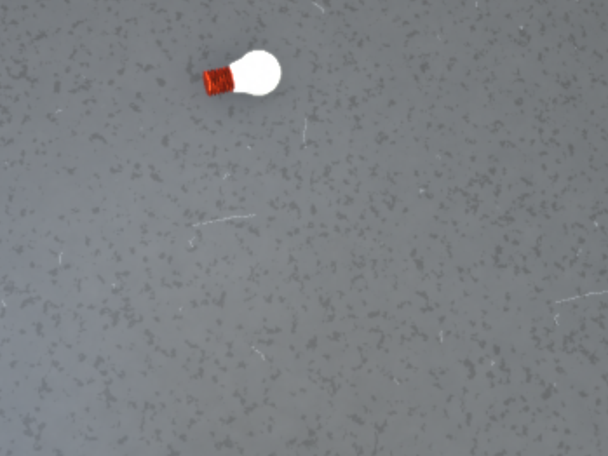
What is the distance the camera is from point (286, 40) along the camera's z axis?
34.8cm

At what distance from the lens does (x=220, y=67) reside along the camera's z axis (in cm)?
33.7

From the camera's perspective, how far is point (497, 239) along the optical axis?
0.347m

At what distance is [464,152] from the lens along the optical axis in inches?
13.95

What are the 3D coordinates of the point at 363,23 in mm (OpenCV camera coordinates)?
(29, -101, 359)

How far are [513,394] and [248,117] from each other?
0.171 m

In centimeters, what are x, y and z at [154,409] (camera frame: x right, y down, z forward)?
(-6.2, 7.5, 29.6)

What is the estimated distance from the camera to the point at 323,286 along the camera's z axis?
324 millimetres

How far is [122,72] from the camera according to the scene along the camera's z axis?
326mm

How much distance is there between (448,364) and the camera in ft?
1.076

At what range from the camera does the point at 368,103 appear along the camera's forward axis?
1.146 ft
